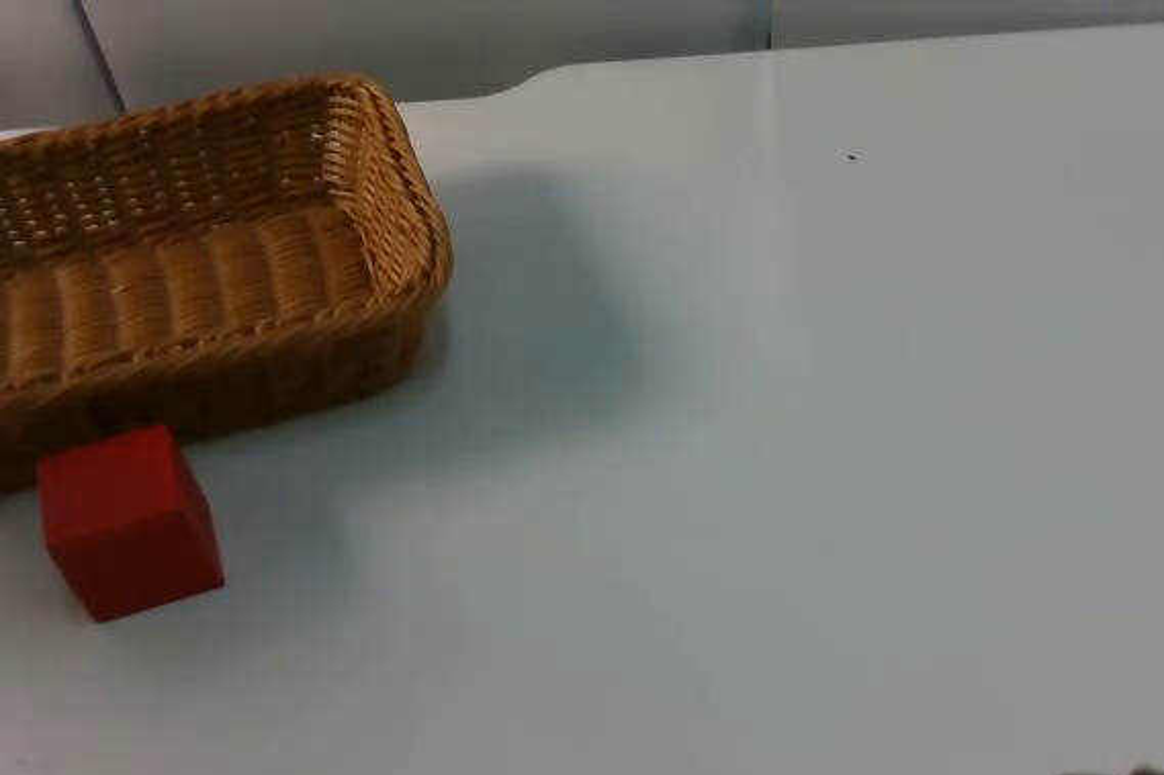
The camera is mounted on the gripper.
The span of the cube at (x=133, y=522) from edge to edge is 6.1 cm.
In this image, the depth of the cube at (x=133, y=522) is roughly 45.8 cm.
